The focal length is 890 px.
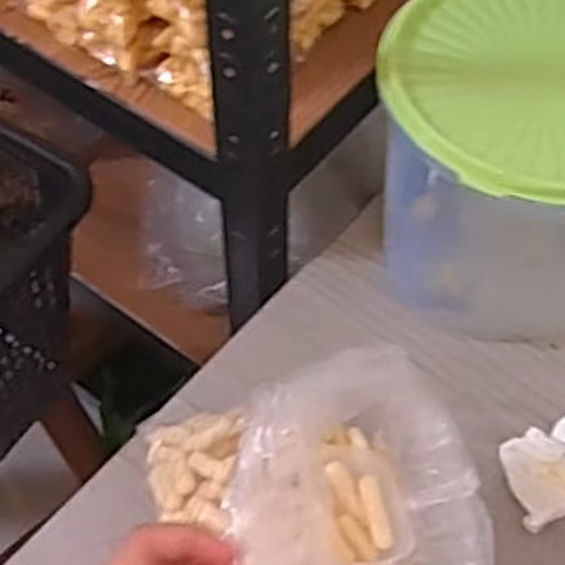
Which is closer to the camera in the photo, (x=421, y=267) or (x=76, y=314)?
(x=421, y=267)

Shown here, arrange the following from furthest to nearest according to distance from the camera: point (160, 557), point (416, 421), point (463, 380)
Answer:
point (463, 380), point (416, 421), point (160, 557)

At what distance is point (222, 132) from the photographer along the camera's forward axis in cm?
61.5

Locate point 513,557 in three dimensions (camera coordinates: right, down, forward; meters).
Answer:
(0.147, 0.175, 0.575)

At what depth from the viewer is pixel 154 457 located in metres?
0.58

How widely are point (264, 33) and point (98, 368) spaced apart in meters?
0.94

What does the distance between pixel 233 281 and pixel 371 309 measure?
5.40 inches

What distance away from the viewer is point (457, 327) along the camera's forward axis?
681 mm

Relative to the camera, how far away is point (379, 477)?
20.30 inches

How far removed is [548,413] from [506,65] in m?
0.24

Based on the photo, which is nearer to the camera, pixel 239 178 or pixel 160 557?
pixel 160 557

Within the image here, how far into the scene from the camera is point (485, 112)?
551 mm

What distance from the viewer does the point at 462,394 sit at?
0.64 m

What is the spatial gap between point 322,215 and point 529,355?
1.296ft

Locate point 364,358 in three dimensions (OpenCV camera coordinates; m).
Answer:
(0.044, 0.041, 0.481)

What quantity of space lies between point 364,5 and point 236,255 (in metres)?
0.23

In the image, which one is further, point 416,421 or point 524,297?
point 524,297

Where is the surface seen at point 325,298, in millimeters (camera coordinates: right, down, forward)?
(33, 13, 689)

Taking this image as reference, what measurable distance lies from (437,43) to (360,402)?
0.25 m

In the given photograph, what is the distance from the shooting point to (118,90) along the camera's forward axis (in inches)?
27.17

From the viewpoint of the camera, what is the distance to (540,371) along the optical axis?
655 millimetres

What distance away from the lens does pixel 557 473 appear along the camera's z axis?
1.928 feet

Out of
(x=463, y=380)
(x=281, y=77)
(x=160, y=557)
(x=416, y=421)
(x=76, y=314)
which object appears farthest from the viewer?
(x=76, y=314)
